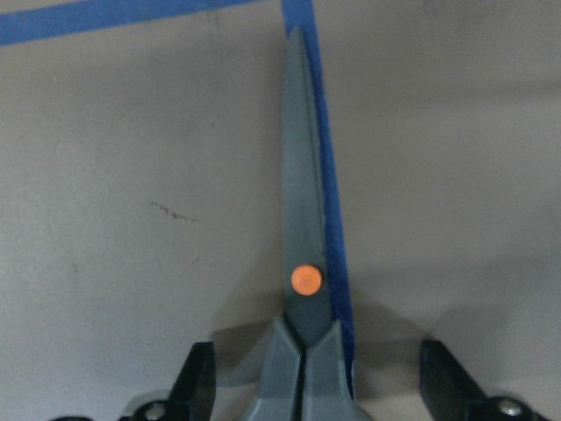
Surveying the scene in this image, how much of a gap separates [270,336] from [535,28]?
0.443ft

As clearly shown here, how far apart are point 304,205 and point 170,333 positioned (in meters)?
0.068

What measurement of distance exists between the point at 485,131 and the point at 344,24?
5.8cm

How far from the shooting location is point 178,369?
5.91 inches

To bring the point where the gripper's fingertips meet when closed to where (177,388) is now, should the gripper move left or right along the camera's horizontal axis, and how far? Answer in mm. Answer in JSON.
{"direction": "left", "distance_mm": 43}

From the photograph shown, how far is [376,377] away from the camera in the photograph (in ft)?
0.482

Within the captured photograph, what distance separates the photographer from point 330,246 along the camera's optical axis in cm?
14.1

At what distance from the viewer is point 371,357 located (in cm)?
14.6

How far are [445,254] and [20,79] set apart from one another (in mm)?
159

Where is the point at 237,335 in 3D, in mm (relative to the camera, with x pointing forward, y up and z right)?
(147, -46, -17)

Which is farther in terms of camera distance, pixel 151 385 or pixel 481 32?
pixel 151 385

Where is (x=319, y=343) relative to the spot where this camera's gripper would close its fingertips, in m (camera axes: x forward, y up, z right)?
(-0.022, 0.013, 0.000)

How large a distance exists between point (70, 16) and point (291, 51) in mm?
76

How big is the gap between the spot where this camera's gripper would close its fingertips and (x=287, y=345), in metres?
0.026

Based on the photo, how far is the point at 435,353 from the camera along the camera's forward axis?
13.9 cm

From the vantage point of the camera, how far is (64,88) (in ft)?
0.456

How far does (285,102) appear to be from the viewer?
134mm

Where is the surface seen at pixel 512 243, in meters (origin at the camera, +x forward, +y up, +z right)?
(0.138, -0.011, 0.078)

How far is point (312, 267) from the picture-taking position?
0.136m

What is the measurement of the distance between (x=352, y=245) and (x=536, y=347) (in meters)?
0.075

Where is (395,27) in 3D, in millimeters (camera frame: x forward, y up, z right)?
(131, 59, 36)

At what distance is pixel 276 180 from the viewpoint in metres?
0.140
